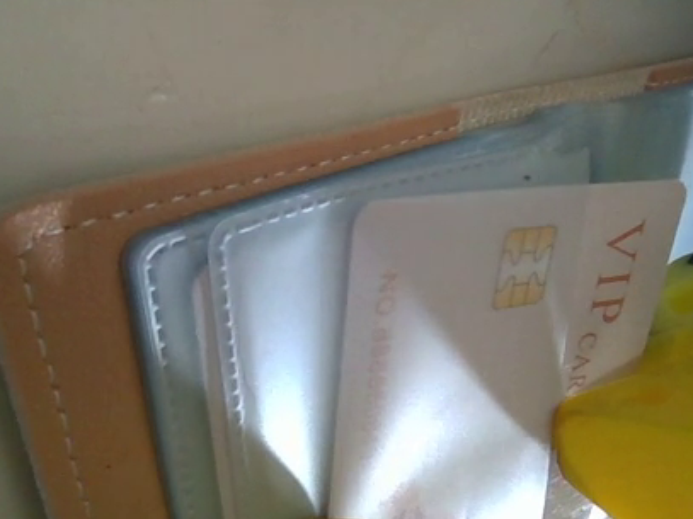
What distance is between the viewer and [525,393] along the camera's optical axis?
0.101m

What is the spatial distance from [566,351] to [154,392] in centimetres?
6.3

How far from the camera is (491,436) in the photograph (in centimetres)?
10.0

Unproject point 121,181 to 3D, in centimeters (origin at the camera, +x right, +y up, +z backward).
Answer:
(-2.1, 0.7, -6.3)

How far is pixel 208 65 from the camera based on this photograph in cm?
6.7

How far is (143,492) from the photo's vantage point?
0.236 ft

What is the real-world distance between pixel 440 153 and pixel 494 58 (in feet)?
0.062

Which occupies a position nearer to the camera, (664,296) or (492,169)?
(492,169)

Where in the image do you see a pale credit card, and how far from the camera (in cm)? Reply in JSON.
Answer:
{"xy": [457, 393], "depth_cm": 9.3}

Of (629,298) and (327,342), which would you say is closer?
(327,342)

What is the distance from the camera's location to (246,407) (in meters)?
0.074

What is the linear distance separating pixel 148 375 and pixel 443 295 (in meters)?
0.038

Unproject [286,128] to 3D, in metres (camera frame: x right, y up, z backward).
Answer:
(-0.007, 0.014, -0.075)

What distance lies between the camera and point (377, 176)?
7.6 centimetres

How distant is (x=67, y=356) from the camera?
0.063m

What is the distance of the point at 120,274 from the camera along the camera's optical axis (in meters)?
0.064

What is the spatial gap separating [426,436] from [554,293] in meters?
0.027

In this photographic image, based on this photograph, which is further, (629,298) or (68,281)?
(629,298)
